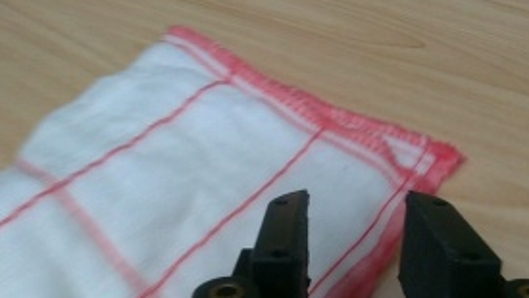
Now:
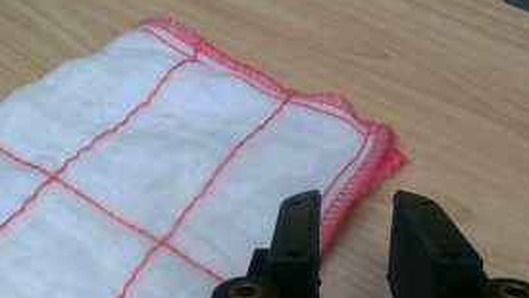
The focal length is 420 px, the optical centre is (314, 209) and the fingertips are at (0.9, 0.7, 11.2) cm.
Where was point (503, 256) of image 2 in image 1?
out of view
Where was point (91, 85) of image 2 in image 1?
[120, 102]
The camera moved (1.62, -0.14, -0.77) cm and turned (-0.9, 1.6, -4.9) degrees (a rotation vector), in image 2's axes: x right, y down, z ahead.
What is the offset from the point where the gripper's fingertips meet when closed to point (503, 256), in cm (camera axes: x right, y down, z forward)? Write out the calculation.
Same point in image 1: out of view, so can't triangulate
Estimated depth ≈ 15.1 cm
Right of the camera = (x - centre x) * depth / focal length = (503 - 314) * 15.1 / 420 = 6.8 cm
Down from the camera = (y - centre y) * depth / focal length = (256 - 209) * 15.1 / 420 = 1.7 cm
From the fingertips = (right, down, depth) - fingertips = (6.8, 1.7, 15.1) - (0.9, 0.7, 11.2) = (5.9, 1.0, 3.9) cm
Between the fingers? no
